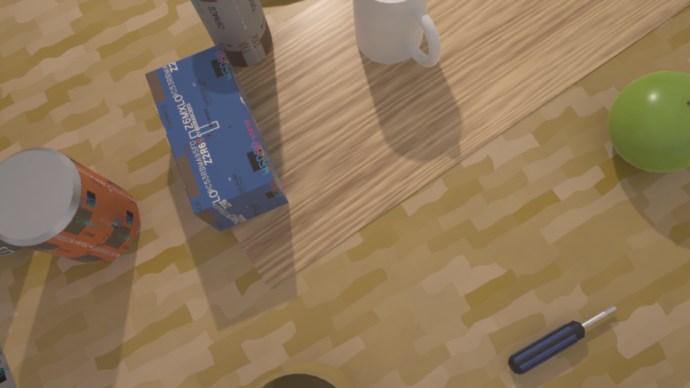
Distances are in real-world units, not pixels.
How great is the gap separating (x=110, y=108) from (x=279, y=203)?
19.6 cm

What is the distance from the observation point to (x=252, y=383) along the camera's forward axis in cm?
46.2

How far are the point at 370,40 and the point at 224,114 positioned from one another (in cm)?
14.9

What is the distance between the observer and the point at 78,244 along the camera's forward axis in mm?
425

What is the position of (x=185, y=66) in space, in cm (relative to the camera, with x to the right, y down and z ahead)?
(-13.1, -10.5, 45.6)

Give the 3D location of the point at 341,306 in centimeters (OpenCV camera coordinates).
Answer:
(-0.3, 9.6, 47.4)

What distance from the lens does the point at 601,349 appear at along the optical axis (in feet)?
1.488

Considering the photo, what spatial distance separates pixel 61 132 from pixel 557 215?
18.29 inches

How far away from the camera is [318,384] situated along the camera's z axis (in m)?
0.455

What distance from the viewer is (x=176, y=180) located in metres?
0.510

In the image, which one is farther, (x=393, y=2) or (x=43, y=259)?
(x=43, y=259)

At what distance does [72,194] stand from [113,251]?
94 mm

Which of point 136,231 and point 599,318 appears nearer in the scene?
point 599,318

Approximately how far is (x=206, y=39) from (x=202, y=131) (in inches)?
5.81

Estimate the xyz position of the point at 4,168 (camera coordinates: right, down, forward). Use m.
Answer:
(-0.248, -0.019, 0.403)

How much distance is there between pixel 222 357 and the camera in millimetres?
468

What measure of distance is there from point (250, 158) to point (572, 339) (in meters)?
0.293

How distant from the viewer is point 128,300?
485 mm

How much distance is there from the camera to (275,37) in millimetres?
540

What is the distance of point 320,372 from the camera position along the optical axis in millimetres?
378
